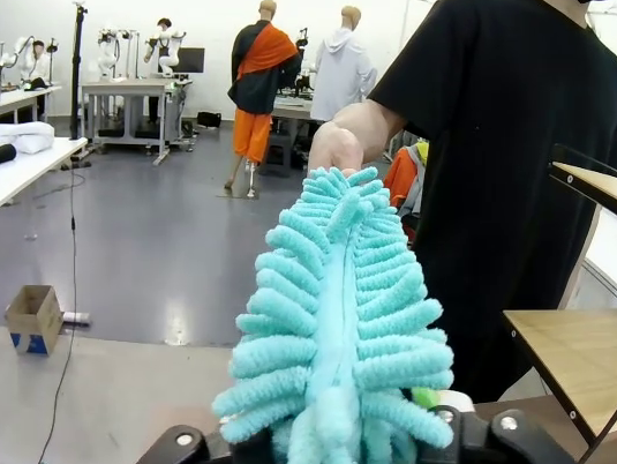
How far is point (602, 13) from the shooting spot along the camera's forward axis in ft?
8.56

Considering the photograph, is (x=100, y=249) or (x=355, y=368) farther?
(x=100, y=249)

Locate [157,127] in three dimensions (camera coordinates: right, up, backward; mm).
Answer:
(-1799, 1256, -4654)

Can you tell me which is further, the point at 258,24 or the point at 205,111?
the point at 205,111

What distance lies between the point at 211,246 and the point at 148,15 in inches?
164.68

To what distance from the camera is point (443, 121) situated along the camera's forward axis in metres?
0.58

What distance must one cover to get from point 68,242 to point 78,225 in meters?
0.28

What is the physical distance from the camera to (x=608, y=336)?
0.40 m

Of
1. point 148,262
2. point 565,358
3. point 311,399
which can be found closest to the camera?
point 311,399

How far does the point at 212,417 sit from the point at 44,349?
1585 millimetres

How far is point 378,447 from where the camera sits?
0.281 feet

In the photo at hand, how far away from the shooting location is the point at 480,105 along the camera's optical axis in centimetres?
56.8

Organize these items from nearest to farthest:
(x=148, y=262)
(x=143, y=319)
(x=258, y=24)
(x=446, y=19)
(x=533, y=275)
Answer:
(x=446, y=19) → (x=533, y=275) → (x=143, y=319) → (x=148, y=262) → (x=258, y=24)

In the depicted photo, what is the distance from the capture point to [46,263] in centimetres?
227.1

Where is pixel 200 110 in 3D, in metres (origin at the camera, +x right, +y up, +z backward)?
(-1.586, 1.787, -5.793)

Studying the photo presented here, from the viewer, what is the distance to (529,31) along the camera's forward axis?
53.5 centimetres

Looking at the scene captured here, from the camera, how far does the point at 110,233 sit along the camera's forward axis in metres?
2.71

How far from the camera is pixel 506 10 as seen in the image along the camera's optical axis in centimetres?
53.5

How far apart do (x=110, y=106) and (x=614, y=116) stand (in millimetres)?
5584

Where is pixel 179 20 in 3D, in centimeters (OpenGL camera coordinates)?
(-180.5, 295.5, -511.8)

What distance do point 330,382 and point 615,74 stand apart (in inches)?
31.61

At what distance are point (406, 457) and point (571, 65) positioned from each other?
2.272 ft

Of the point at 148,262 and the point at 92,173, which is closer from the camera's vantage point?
the point at 148,262
